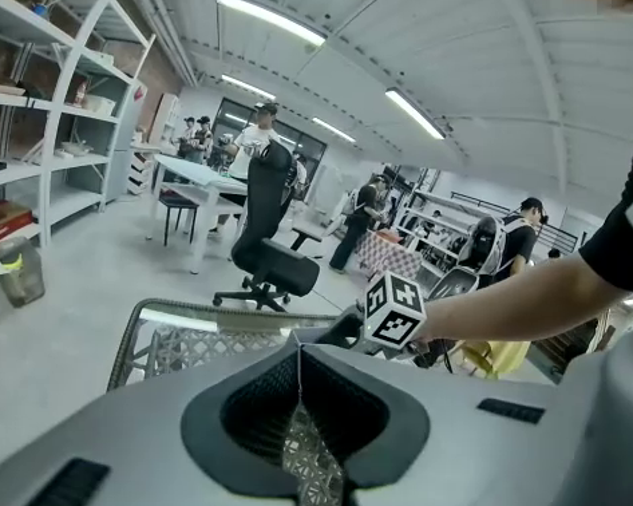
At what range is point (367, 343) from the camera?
29.2cm

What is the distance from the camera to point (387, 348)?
0.302 m

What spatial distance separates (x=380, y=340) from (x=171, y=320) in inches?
15.66

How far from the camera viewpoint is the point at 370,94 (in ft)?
9.122

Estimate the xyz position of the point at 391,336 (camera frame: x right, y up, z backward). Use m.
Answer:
(0.105, -0.117, -0.265)

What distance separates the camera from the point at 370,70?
198.7 centimetres

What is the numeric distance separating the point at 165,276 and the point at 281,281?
3.144 feet

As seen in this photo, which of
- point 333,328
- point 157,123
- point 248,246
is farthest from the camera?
point 157,123

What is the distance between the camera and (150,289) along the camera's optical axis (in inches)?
43.71

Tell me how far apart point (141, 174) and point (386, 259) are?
3.560m

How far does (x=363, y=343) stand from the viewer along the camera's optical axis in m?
0.298

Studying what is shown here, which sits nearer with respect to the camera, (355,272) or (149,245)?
(149,245)

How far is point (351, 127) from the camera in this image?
161.45 inches

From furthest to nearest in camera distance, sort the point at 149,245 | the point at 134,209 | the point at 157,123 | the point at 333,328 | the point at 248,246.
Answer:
the point at 157,123, the point at 134,209, the point at 149,245, the point at 248,246, the point at 333,328

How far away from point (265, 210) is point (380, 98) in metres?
3.112

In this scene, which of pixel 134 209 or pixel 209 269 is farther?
pixel 134 209

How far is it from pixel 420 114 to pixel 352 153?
2.512m

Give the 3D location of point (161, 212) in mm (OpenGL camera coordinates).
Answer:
(-2004, 523, -2160)

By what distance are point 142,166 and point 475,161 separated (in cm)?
573.1

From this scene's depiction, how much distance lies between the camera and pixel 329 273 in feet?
9.230

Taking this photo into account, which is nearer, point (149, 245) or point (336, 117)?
point (149, 245)

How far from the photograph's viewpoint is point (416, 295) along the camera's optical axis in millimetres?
281

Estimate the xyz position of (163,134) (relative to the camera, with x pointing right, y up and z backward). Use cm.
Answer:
(-328.1, 258.4, -328.2)
